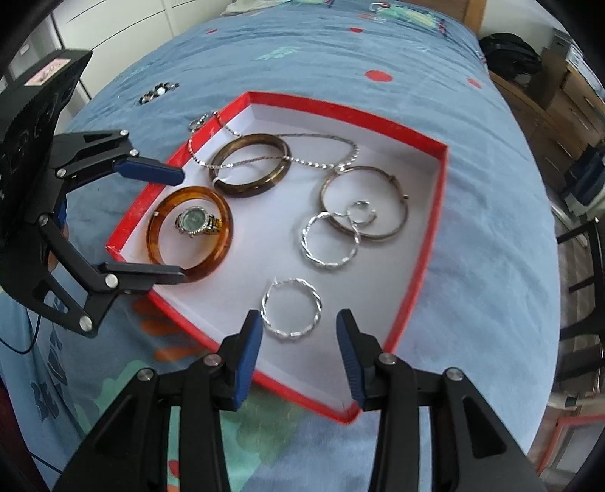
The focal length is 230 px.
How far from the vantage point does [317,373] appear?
12.6 centimetres

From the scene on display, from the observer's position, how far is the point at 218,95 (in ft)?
0.821

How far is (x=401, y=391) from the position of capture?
0.060m

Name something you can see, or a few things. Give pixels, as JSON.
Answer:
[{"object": "twisted silver hoop", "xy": [292, 313]}]

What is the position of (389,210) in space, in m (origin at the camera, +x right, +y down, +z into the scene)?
(0.069, -0.034, 0.166)

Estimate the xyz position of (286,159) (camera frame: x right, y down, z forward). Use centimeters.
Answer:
(-1.1, -8.1, 18.7)

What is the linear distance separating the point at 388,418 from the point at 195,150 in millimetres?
227

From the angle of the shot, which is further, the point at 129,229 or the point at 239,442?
the point at 129,229

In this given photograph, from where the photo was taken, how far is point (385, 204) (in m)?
0.169

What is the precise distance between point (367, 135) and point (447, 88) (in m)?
0.284

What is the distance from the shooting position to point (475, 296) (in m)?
0.132

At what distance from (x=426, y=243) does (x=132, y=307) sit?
0.214m

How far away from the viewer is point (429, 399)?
6.2 centimetres

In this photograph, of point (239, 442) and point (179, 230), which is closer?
point (239, 442)

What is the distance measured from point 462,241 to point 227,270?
0.179m

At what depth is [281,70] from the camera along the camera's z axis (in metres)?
0.276

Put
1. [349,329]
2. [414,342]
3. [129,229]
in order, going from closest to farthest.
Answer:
[349,329] < [414,342] < [129,229]

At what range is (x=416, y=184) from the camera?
0.561 ft
